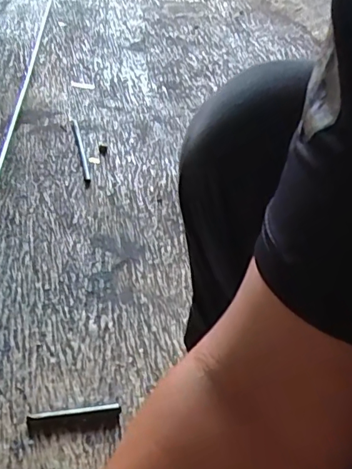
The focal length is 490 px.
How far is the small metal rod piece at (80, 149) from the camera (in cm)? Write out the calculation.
Opposite edges: (73, 119), (89, 186)
Actual size ≈ 14.8 cm
Size in pixels = sqrt((89 - 73)^2 + (186 - 119)^2) = 69 px
Distance = focal length * actual size / size in pixels = 490 * 14.8 / 69 = 105.1 cm
